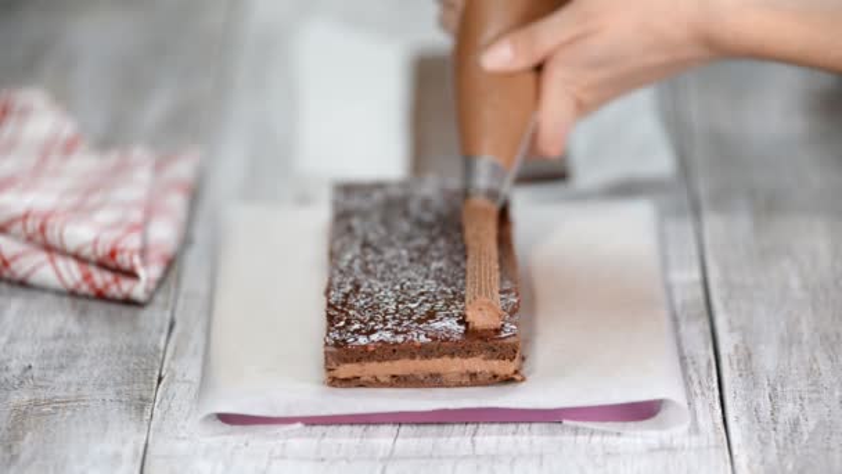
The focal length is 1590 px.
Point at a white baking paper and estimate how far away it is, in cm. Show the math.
Pixel: (560, 320)
Edge pixels: (211, 325), (668, 316)
Size in pixels = √((668 - 211)² + (325 - 316)²) = 457 px
Physical size ≈ 24.6 cm
Distance = focal length × physical size / size in pixels = 1590 × 24.6 / 457 = 85.6 cm
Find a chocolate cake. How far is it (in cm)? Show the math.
Pixel: (410, 293)
Edge pixels: (362, 185), (453, 385)
Size in pixels = √((453 - 362)² + (385 - 185)²) = 220 px
Physical size ≈ 11.2 cm
Distance = focal length × physical size / size in pixels = 1590 × 11.2 / 220 = 80.9 cm
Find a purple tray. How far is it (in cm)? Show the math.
Pixel: (467, 417)
Edge pixels: (222, 422), (658, 409)
Size in pixels = √((658 - 222)² + (422 - 409)²) = 436 px
Physical size ≈ 22.0 cm
Distance = focal length × physical size / size in pixels = 1590 × 22.0 / 436 = 80.2 cm
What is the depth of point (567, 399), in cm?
79.5
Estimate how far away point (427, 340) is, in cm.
78.1
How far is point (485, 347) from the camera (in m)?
0.78
